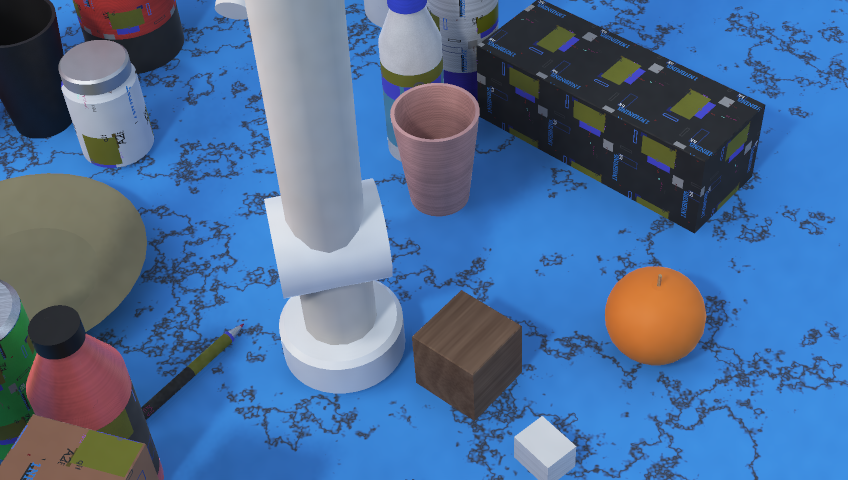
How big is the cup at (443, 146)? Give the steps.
Actual size ≈ 10.1 cm
Edges: (427, 84), (459, 209)
Size in pixels = √((459 - 427)² + (209 - 84)²) = 129 px
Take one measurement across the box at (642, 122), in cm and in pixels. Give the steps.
Actual size ≈ 23.7 cm
Edges: (487, 38), (748, 179)
Size in pixels = √((748 - 487)² + (179 - 38)²) = 297 px
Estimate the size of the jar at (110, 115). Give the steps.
Actual size ≈ 10.4 cm
Edges: (86, 42), (127, 165)
Size in pixels = √((127 - 86)² + (165 - 42)²) = 130 px
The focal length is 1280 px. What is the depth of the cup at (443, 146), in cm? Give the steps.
Distance = focal length × actual size / size in pixels = 1280 × 10.1 / 129 = 100.2 cm
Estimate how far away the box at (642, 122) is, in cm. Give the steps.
Distance = focal length × actual size / size in pixels = 1280 × 23.7 / 297 = 102.1 cm
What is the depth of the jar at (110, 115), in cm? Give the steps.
Distance = focal length × actual size / size in pixels = 1280 × 10.4 / 130 = 102.4 cm
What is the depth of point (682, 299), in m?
0.863
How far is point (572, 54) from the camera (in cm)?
102.0
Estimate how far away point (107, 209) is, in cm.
101.2
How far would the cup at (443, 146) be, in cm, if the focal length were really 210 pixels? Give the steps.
Distance = focal length × actual size / size in pixels = 210 × 10.1 / 129 = 16.4 cm
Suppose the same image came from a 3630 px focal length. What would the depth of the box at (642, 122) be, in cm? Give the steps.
Distance = focal length × actual size / size in pixels = 3630 × 23.7 / 297 = 289.7 cm
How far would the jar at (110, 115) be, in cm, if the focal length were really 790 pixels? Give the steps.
Distance = focal length × actual size / size in pixels = 790 × 10.4 / 130 = 63.2 cm
